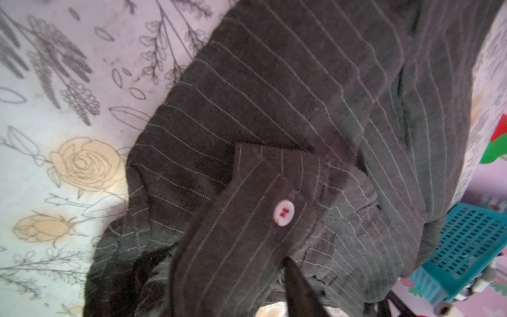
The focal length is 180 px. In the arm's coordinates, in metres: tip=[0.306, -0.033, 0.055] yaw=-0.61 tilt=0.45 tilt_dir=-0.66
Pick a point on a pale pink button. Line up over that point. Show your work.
Pale pink button: at (284, 213)
Where the gripper would land: (217, 210)
Offset right in the image ≈ 0.016 m
Offset up in the image ≈ 0.035 m
Image right, in the arm's axes = (cos(yaw), sin(yaw)) = (cos(-0.61), sin(-0.61)) = (0.820, -0.573)
Image up, in the arm's axes = (-sin(yaw), cos(yaw)) = (0.573, 0.820)
Move = offset right × image right + offset up × image up = 0.016 × (0.820, -0.573) + 0.035 × (0.573, 0.820) = (0.033, 0.020) m
Target = tip + move = (0.306, -0.033) + (0.033, 0.020) = (0.339, -0.013) m
Length of the move = √(0.033² + 0.020²) = 0.039 m
Lined up already (within 0.02 m)? 0.039 ≥ 0.02, so no
